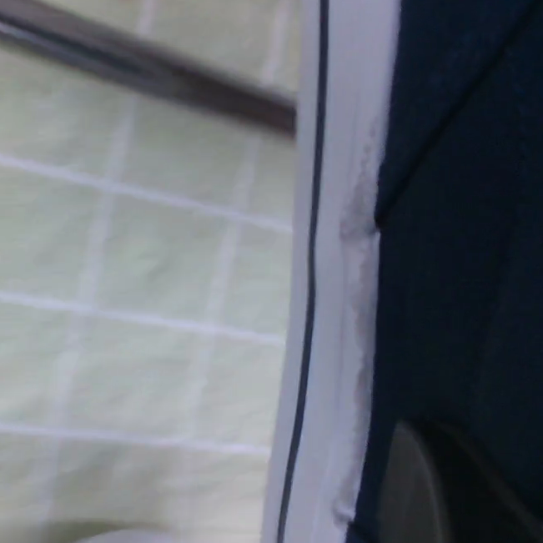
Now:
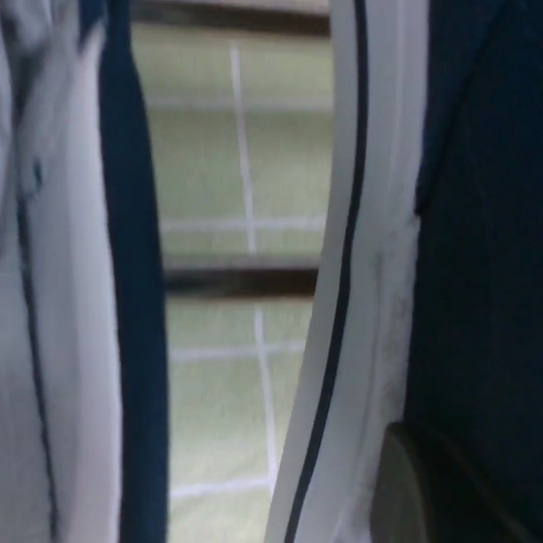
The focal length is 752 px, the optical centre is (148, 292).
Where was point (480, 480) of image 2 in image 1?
on the gripper
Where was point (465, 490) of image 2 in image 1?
on the gripper
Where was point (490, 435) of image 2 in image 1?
on the gripper
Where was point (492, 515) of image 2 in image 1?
on the gripper
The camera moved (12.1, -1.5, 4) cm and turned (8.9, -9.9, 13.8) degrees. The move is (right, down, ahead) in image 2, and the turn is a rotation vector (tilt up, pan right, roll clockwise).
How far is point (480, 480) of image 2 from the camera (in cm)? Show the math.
Match in image 1: it moves with the camera, so can't triangulate
Depth by eye ≈ 9.8 cm
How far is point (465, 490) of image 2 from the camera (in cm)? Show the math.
Match in image 1: it moves with the camera, so can't triangulate
Depth by eye ≈ 9.5 cm
